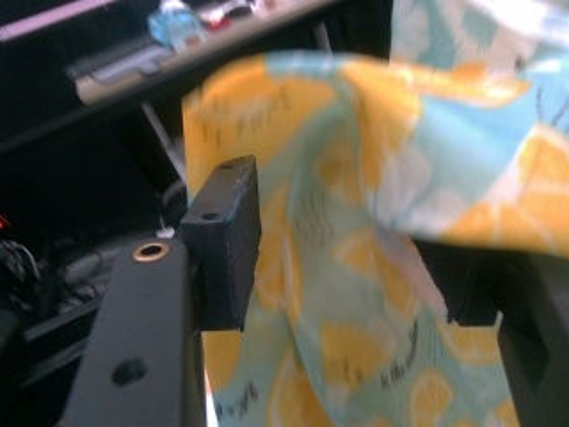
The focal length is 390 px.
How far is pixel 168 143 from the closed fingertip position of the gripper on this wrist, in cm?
146.6

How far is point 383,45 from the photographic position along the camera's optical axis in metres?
2.015

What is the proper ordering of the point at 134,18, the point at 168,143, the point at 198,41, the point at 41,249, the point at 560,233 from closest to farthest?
the point at 560,233, the point at 198,41, the point at 134,18, the point at 168,143, the point at 41,249

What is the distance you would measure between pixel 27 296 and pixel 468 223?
5.628 ft

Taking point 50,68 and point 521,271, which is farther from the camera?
point 50,68

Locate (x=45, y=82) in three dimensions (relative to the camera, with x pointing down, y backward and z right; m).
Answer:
(-0.439, -1.356, -0.799)

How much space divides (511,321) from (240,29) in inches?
43.07

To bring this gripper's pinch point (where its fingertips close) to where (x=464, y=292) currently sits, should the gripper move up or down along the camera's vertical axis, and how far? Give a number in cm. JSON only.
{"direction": "down", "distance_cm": 2.2}

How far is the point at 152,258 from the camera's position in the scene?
0.078 metres

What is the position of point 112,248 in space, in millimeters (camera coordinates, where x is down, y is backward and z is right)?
(154, -1769, -755)

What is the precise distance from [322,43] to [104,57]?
2.631ft

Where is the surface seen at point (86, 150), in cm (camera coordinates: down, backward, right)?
(-23.3, -148.2, -72.8)

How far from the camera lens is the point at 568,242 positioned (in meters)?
0.065

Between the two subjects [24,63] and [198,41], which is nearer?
[198,41]

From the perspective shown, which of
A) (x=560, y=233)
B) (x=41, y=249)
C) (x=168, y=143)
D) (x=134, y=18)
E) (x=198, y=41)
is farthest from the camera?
(x=41, y=249)

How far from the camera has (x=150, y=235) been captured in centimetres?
169.7

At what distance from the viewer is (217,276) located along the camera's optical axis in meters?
0.082

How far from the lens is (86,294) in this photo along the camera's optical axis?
1.578 meters

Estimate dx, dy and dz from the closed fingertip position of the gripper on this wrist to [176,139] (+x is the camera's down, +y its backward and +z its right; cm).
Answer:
(-27.4, -138.6, -41.6)

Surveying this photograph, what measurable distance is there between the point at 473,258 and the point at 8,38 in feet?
4.745

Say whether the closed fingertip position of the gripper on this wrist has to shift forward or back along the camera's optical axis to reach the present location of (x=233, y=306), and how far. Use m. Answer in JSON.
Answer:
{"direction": "back", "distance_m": 0.025}

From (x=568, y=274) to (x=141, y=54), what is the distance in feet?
3.946

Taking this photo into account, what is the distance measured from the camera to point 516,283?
7.5 cm

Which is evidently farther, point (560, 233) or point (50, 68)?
point (50, 68)

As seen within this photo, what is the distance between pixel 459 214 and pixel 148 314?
0.191 ft

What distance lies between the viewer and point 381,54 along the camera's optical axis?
80.28 inches

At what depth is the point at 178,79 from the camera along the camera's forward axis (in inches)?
35.55
